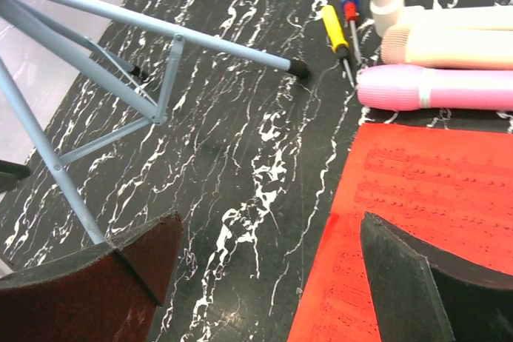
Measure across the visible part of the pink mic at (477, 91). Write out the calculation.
Actual size ≈ 3.3 cm
Edges: (477, 109), (478, 70)
Apparent size = sqrt((478 - 477)^2 + (109 - 70)^2) = 39 px
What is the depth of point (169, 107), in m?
0.52
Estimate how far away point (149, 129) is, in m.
0.52
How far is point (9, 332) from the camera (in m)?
0.06
